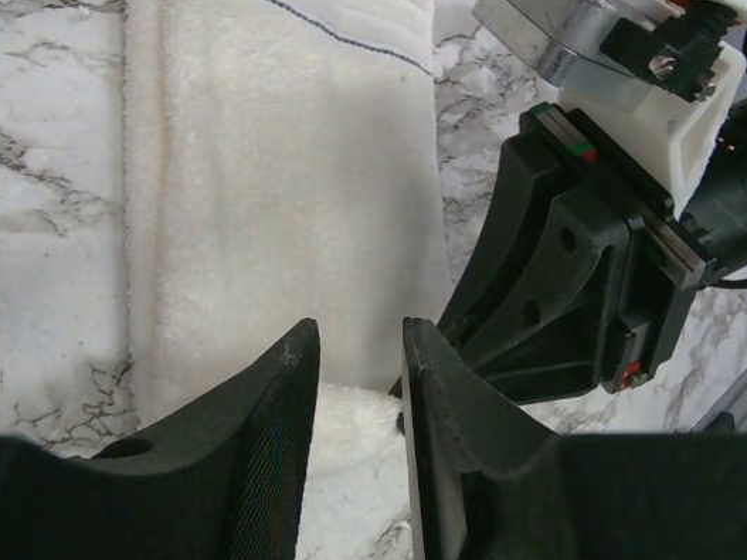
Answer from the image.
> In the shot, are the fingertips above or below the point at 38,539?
In the shot, the fingertips are above the point at 38,539.
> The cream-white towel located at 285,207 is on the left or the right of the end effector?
I'd say left.
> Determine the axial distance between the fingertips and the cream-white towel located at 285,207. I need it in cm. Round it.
About 10 cm, forward only.
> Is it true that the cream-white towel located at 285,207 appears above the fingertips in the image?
Yes.
